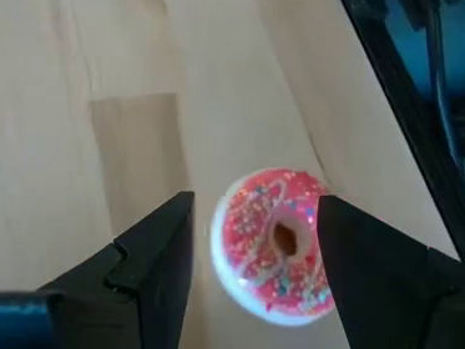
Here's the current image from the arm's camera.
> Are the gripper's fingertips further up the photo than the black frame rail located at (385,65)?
No.
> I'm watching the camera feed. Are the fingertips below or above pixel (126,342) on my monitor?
Above.
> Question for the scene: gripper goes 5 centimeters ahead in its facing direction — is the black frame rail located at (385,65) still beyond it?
Yes.
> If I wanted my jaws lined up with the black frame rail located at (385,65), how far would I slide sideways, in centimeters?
Right by 7 centimeters.
